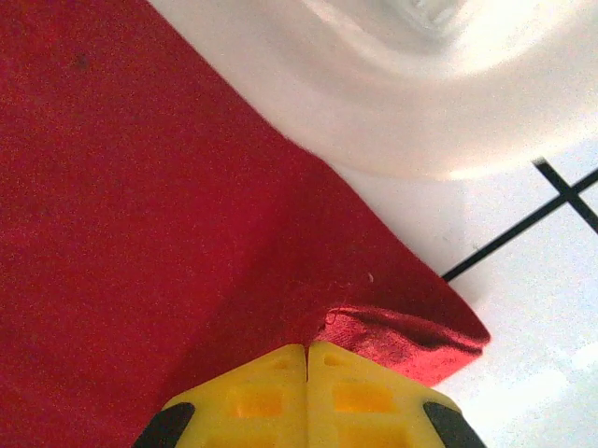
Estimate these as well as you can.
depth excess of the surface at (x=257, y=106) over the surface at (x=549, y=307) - 2.7 centimeters
